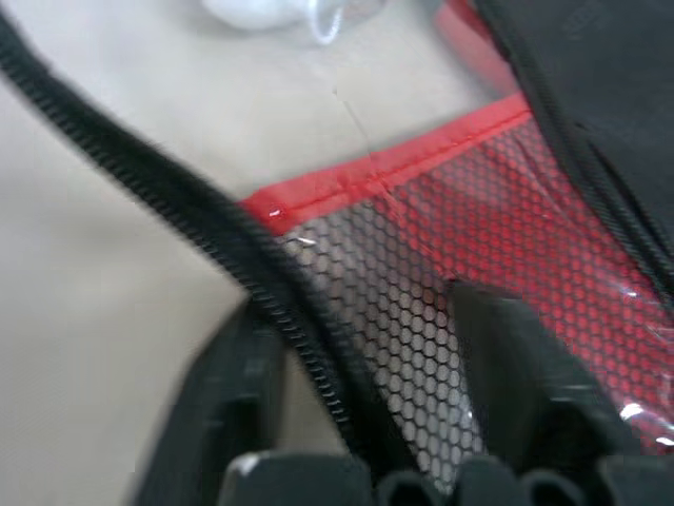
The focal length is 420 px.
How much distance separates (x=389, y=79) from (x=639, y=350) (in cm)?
12.8

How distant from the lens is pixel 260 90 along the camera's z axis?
15.1 centimetres

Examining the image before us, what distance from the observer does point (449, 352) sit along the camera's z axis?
100 mm

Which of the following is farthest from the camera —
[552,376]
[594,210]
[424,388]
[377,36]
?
[377,36]

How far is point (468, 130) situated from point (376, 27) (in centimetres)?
7.4

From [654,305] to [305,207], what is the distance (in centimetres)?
10.5

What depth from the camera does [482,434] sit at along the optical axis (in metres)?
0.076

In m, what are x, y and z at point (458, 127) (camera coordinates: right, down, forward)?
(0.043, -0.045, 0.146)

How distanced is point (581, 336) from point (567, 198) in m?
0.045

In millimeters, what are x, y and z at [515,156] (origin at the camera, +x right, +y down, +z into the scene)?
(60, -33, 139)

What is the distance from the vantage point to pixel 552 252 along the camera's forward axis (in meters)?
0.121

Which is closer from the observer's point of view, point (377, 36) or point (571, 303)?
point (571, 303)

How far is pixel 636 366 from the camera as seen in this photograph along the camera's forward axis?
0.111 meters

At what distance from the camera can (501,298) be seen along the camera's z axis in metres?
0.080

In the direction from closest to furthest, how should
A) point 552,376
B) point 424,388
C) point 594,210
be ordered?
1. point 552,376
2. point 424,388
3. point 594,210

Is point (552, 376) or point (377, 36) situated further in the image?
point (377, 36)

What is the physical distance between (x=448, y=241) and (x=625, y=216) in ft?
0.201

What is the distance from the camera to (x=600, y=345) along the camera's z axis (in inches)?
4.40

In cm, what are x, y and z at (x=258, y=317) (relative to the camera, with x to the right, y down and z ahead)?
(-1.4, 1.2, 7.6)

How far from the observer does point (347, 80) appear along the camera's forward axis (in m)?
0.163

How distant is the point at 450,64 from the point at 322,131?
7.3 centimetres

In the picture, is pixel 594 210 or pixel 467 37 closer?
pixel 594 210

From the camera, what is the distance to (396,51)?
0.582ft
